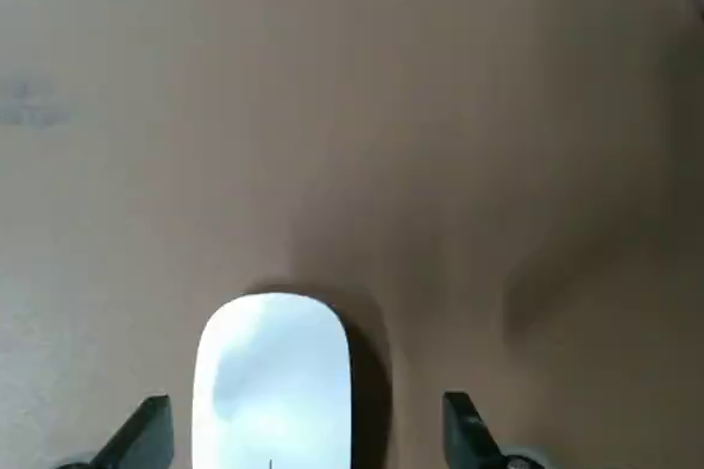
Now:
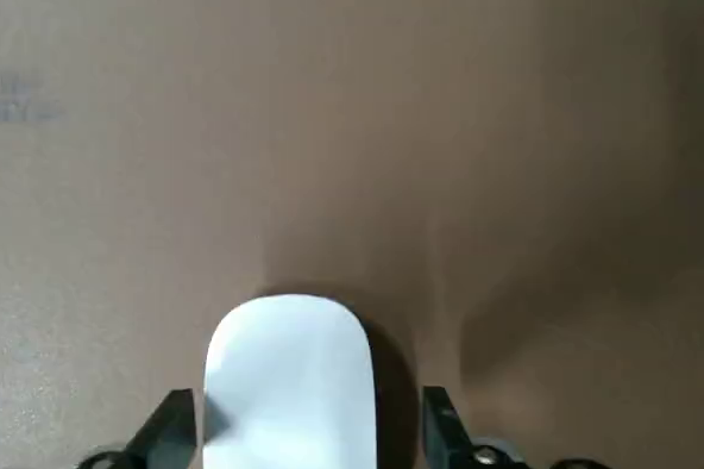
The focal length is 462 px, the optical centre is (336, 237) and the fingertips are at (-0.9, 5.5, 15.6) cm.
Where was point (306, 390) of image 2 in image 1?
[288, 383]
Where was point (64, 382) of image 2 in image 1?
[50, 383]
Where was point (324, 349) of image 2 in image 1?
[306, 343]
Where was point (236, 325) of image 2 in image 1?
[225, 321]
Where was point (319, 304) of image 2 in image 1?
[303, 302]
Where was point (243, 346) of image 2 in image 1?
[231, 341]
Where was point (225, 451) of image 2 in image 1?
[210, 442]
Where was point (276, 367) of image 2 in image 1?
[261, 360]
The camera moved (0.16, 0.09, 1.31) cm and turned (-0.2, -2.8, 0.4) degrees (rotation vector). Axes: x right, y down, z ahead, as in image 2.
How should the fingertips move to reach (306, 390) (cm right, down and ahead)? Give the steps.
Same point in image 1: (288, 383)
Lens distortion: small
Corrected for the turn = (288, 383) rotated by (0.2, 2.8, -0.4) degrees = (312, 381)
Parallax in y = 381 - 390 = -9 px, too small to triangulate
Depth by eye ≈ 14.9 cm
Right of the camera = (x - centre x) * depth / focal length = (306 - 336) * 14.9 / 462 = -1.0 cm
Down from the camera = (y - centre y) * depth / focal length = (390 - 237) * 14.9 / 462 = 4.9 cm
From the fingertips = (right, down, depth) - fingertips = (-1.0, 4.9, 14.9) - (-0.9, 5.5, 15.6) = (-0.1, -0.6, -0.7) cm
Between the fingers? yes
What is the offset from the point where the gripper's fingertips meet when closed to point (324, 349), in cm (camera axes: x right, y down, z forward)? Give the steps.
Same point in image 1: (306, 343)
Lens distortion: small
Corrected for the turn = (306, 343) rotated by (0.2, 2.8, -0.4) degrees = (329, 341)
Parallax in y = 341 - 349 = -8 px, too small to triangulate
Depth by eye ≈ 15.1 cm
Right of the camera = (x - centre x) * depth / focal length = (324 - 336) * 15.1 / 462 = -0.4 cm
Down from the camera = (y - centre y) * depth / focal length = (349 - 237) * 15.1 / 462 = 3.7 cm
From the fingertips = (right, down, depth) - fingertips = (-0.4, 3.7, 15.1) - (-0.9, 5.5, 15.6) = (0.5, -1.8, -0.5) cm
Between the fingers? no
